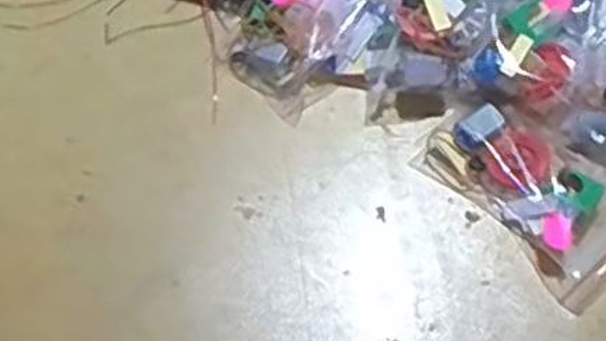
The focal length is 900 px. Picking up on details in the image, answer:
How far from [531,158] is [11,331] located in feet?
0.937

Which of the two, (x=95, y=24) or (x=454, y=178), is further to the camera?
(x=95, y=24)

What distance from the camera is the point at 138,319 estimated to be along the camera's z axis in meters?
0.465

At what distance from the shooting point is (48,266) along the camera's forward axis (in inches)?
18.95

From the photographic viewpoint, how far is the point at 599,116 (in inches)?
19.04

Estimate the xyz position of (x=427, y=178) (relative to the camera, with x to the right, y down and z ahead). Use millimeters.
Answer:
(68, 4, 495)

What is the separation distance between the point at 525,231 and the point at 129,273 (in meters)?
0.209

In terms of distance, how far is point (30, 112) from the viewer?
524 millimetres

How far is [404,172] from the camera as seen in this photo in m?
0.497

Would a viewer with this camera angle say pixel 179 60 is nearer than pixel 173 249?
No

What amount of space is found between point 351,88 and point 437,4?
0.070 metres

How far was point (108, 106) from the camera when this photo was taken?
0.522 meters

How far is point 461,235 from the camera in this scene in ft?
1.571

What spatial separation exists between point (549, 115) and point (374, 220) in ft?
0.362

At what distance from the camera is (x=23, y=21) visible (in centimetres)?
55.4

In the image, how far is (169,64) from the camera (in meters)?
0.532

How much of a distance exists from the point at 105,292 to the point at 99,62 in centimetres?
14.4

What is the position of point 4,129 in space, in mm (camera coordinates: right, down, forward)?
(-172, -24, 519)

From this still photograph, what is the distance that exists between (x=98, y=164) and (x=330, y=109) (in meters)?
0.135

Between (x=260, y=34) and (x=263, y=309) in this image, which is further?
(x=260, y=34)

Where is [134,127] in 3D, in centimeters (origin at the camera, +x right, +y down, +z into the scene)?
(-9.6, -2.4, 51.5)
